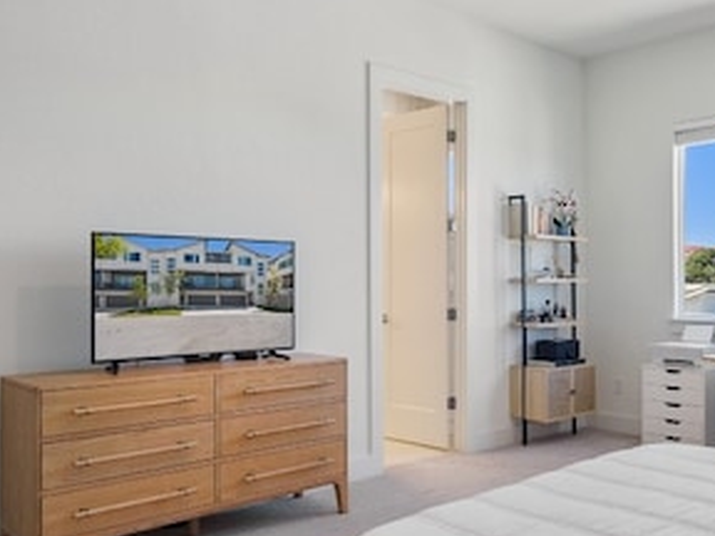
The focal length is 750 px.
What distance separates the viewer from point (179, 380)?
3.37 metres

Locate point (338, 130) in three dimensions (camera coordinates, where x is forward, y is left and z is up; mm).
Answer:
(4531, 73, 805)

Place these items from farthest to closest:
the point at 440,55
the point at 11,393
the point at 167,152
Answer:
the point at 440,55, the point at 167,152, the point at 11,393

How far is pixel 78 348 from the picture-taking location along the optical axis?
3704 mm

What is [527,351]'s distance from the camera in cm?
545

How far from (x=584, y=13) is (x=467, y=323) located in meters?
2.25

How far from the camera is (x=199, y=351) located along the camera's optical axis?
12.0ft

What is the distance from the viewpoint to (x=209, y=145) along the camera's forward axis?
4.08m

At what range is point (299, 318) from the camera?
4337 mm

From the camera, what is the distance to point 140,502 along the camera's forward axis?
3275mm

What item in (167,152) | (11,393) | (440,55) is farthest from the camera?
(440,55)

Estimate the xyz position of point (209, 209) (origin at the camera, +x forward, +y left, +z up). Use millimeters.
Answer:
(4075, 709, 294)

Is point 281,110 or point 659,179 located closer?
point 281,110

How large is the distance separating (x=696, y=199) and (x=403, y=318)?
234 cm

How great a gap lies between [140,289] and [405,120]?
2635 mm

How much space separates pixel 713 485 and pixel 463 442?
2989mm

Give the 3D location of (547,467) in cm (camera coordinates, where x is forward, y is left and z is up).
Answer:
(456, -120, -126)

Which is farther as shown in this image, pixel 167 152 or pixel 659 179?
pixel 659 179

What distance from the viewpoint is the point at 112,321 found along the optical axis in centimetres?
341

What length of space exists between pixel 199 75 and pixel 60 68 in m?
0.63

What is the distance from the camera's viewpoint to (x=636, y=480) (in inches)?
90.6

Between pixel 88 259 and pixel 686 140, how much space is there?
3.97 m

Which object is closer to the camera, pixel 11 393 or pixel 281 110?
pixel 11 393
